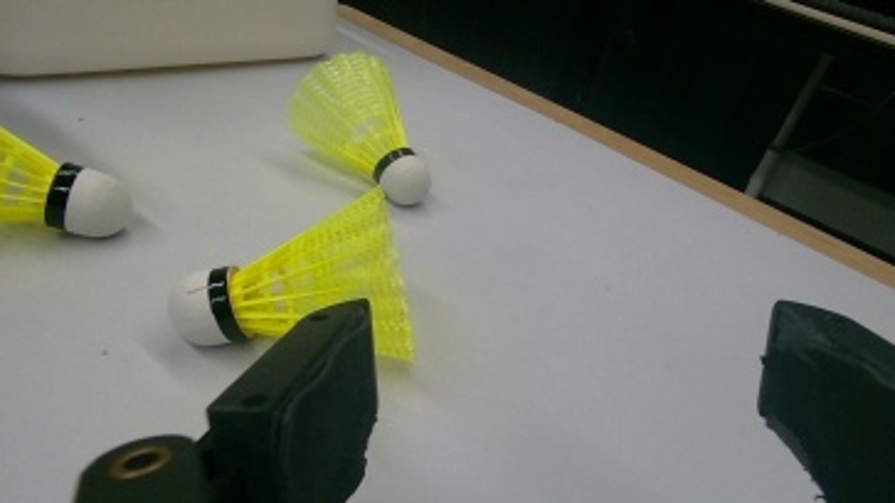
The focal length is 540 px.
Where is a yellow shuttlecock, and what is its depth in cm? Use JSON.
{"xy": [346, 119], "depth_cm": 28.5}
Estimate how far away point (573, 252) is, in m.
0.30
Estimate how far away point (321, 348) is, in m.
0.08
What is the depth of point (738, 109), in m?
1.53
